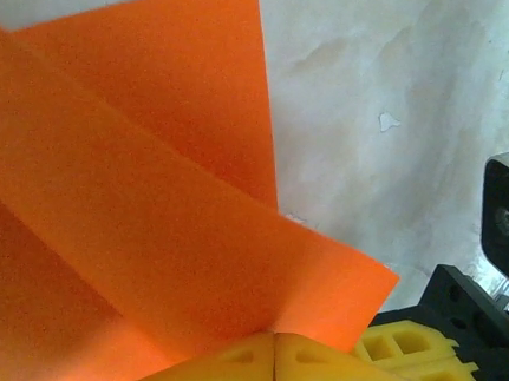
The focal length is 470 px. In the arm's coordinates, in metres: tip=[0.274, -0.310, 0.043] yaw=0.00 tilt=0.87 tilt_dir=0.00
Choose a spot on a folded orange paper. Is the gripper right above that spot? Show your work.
Folded orange paper: pixel (79, 219)
Spot straight below the gripper: (184, 297)
Offset right in the picture: about -0.023 m
Offset up in the picture: about 0.033 m
Picture right, in the arm's axes = (cos(yaw), sin(yaw)) = (cos(0.00), sin(0.00)) = (1.000, 0.000)
Picture up, in the arm's axes = (-sin(yaw), cos(yaw)) = (0.000, 1.000)
Move = offset right * picture right + offset up * picture up = -0.023 * (1.000, 0.000) + 0.033 * (0.000, 1.000) = (-0.023, 0.033) m
New position = tip + move = (0.274, -0.310) + (-0.023, 0.033) = (0.251, -0.277) m
Length of the move = sqrt((-0.023)^2 + 0.033^2) = 0.040 m
Lined up (within 0.02 m)? 0.040 >= 0.02, so no
